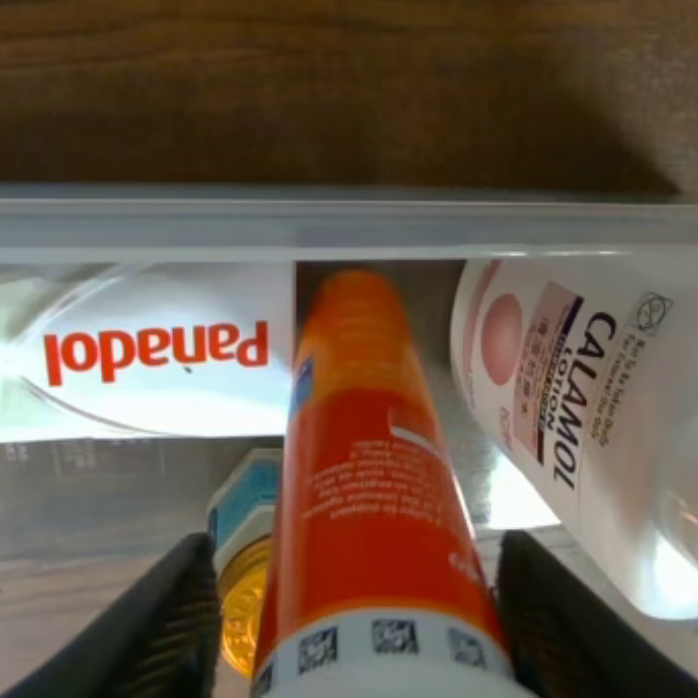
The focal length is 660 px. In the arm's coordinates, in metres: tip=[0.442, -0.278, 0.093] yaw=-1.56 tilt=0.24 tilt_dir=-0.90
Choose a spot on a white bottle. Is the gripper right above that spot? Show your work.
White bottle: pixel (607, 343)
Going straight down, the gripper lands at: (307, 391)
Error right in the picture ≈ 0.047 m
Error up in the picture ≈ 0.025 m
Picture right, in the arm's axes = (cos(yaw), sin(yaw)) = (cos(-1.56), sin(-1.56)) = (0.011, -1.000)
Picture up, in the arm's axes = (-sin(yaw), cos(yaw)) = (1.000, 0.011)
Move = error right × picture right + error up × picture up = 0.047 × (0.011, -1.000) + 0.025 × (1.000, 0.011) = (0.026, -0.047) m
New position = tip + move = (0.442, -0.278) + (0.026, -0.047) = (0.468, -0.325) m
Length of the move = √(0.026² + (-0.047)²) = 0.054 m
Lined up (within 0.02 m)? 0.054 ≥ 0.02, so no
